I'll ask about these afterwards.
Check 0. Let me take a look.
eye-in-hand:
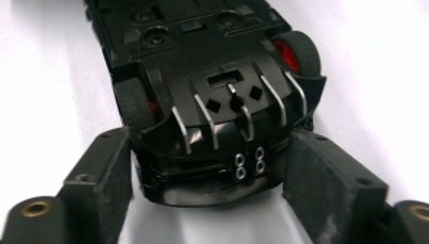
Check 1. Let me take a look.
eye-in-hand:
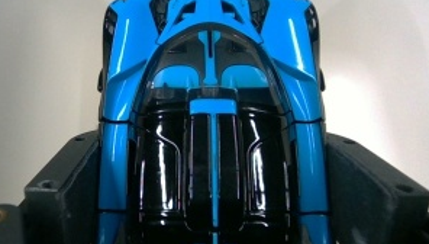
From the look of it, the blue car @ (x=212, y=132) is 3.2 inches from the camera.
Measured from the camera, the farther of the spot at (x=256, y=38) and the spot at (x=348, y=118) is the spot at (x=348, y=118).
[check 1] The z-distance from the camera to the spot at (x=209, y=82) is 3.4 inches.
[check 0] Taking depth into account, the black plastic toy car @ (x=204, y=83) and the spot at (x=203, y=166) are 0.9 inches apart.
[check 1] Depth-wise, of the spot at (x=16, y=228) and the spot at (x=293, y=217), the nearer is the spot at (x=16, y=228).
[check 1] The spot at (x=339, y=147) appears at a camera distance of 3.5 inches.
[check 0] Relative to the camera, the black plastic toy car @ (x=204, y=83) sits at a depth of 3.7 inches.
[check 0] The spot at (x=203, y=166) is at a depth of 3.5 inches.
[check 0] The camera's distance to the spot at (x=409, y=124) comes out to 5.5 inches.
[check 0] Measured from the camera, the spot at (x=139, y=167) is 3.6 inches away.
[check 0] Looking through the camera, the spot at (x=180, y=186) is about 3.6 inches away.
